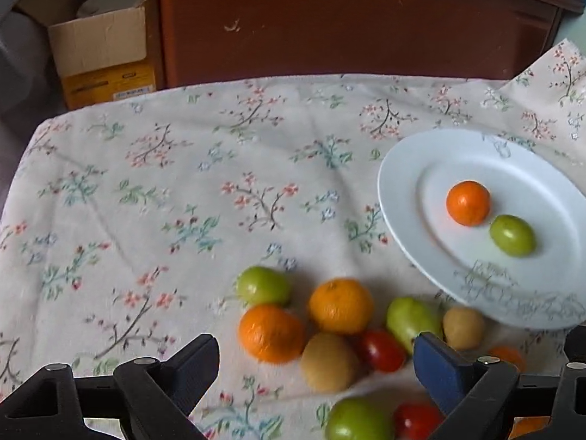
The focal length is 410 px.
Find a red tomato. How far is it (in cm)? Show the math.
Position in the image: (378, 349)
Edge pixels: (367, 364), (394, 337)
Span in the image = sqrt((394 - 367)^2 + (364 - 337)^2) = 38 px
Actual span: about 2.0 cm
Depth = focal length * actual span / span in the image = 410 * 2.0 / 38 = 21.6 cm
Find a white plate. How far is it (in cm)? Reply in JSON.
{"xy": [554, 288], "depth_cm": 24.9}
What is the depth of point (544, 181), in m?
0.324
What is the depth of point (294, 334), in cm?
19.3
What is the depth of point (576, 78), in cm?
36.6
